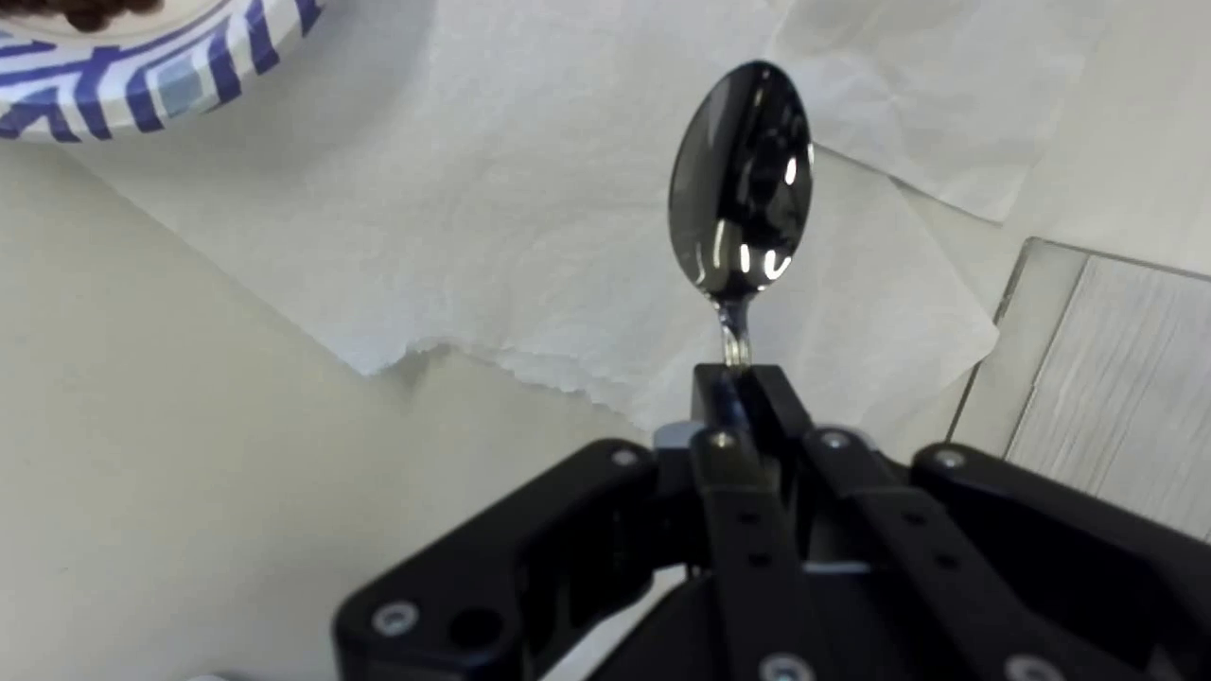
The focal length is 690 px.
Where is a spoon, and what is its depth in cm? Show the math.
Pixel: (743, 180)
Endpoints: (714, 307), (769, 63)
Size in the image = √((769 - 714)² + (307 - 63)²) = 250 px
True size ≈ 5.6 cm
Depth = focal length × true size / size in the image = 690 × 5.6 / 250 = 15.5 cm
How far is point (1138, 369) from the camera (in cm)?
29.3
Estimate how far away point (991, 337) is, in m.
0.288
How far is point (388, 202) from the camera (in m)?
0.215
